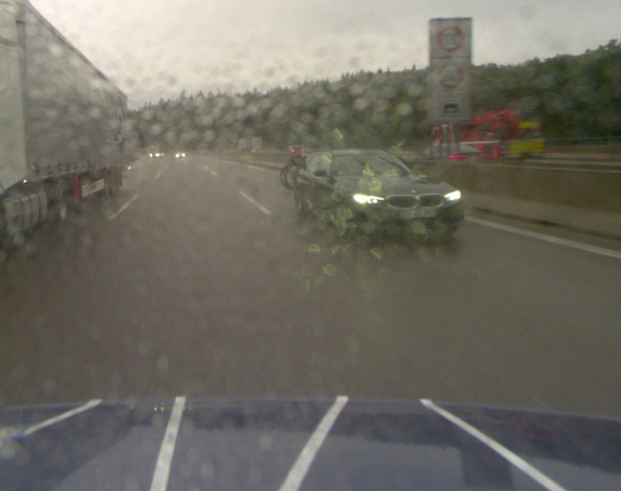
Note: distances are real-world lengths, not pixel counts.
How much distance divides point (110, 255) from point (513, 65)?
276ft

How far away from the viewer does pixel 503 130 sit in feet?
110

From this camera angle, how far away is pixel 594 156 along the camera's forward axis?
33.3 m

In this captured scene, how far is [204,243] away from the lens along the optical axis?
27.9ft

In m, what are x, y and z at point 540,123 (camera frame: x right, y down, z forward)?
(11.39, -6.60, 28.54)

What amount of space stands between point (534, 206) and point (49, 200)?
9.17 metres

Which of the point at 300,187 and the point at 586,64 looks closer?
the point at 300,187

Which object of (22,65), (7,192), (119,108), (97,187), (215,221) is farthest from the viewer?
(119,108)

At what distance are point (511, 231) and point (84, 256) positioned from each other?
8093mm

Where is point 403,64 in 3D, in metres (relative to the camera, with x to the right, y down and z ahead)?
(2.47, -5.16, 14.18)

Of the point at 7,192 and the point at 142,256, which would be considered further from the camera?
the point at 142,256

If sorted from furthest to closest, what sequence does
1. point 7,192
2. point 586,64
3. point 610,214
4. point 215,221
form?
1. point 586,64
2. point 215,221
3. point 610,214
4. point 7,192

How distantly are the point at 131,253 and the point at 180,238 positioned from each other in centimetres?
136

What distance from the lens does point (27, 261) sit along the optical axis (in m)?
6.74

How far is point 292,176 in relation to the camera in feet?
38.5

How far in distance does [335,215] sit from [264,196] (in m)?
6.42

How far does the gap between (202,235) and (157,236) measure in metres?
0.89

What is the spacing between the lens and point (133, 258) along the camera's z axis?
726 cm

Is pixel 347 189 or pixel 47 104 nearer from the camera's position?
pixel 47 104

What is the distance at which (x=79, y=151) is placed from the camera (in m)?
9.83

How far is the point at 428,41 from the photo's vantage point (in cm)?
1380

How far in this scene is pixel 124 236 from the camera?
8.95 meters

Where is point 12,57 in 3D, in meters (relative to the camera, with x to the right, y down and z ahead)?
(-4.29, -2.64, 5.76)
